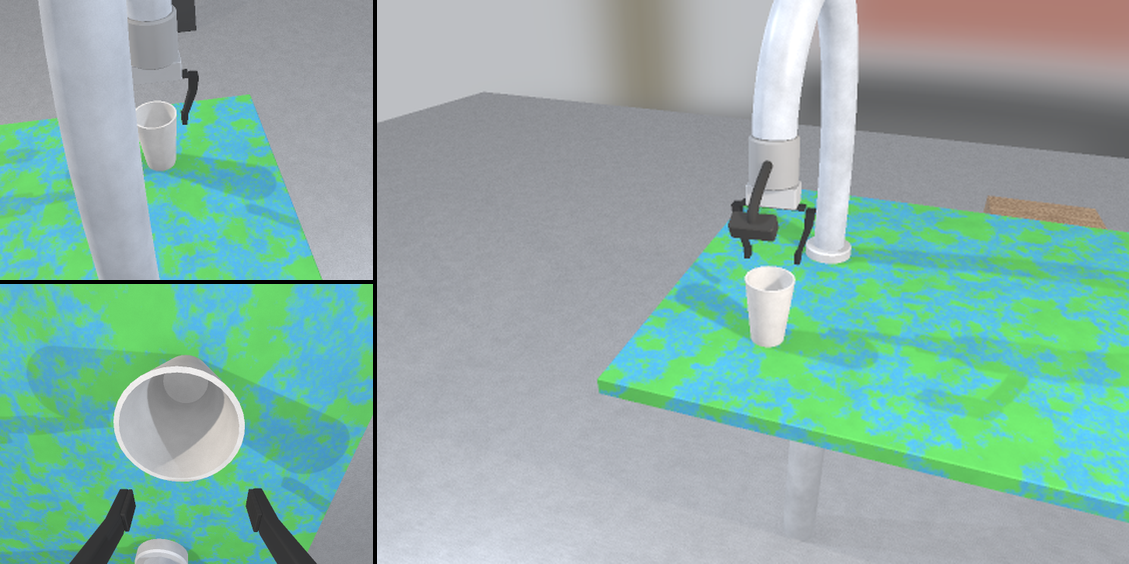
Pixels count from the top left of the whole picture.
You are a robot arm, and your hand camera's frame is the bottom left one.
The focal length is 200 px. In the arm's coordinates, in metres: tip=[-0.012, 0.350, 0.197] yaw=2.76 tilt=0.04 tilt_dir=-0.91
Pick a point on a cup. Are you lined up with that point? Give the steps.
Cup: pixel (179, 421)
Spot straight below the gripper: (192, 416)
Gap right in the image ≈ -0.011 m
Gap up in the image ≈ 0.014 m (measured in the arm's xy plane; from this camera angle, the point appears below the landing spot)
Image right, in the arm's axes = (cos(yaw), sin(yaw)) = (cos(2.76), sin(2.76)) = (-0.928, 0.372)
Image up, in the arm's axes = (-sin(yaw), cos(yaw)) = (-0.372, -0.928)
Move = gap right × image right + gap up × image up = -0.011 × (-0.928, 0.372) + 0.014 × (-0.372, -0.928) = (0.005, -0.017) m
Goal = tip + move = (-0.012, 0.350) + (0.005, -0.017) = (-0.007, 0.333) m
Length of the move = √(0.005² + (-0.017)²) = 0.018 m
Lined up (within 0.02 m)? 0.018 < 0.02, so yes
